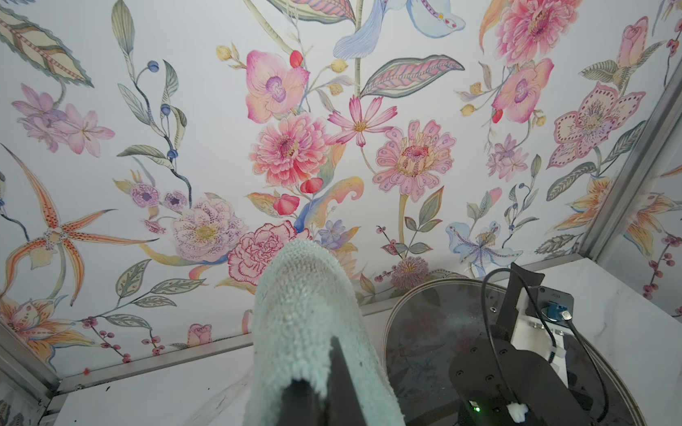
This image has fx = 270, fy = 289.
the spot at (x=225, y=406) z-depth - 44.6 cm.
depth order the spot at (x=646, y=6) vs the spot at (x=196, y=9) - farther - The spot at (x=646, y=6).
true distance the spot at (x=367, y=35) to the spot at (x=279, y=55) - 11.7 cm.
farther target (the spot at (x=524, y=20), the spot at (x=279, y=55)) - The spot at (x=524, y=20).
d(the spot at (x=524, y=20), the spot at (x=646, y=6)) - 21.3 cm.
the spot at (x=367, y=35) distance from viewpoint - 35.2 cm.
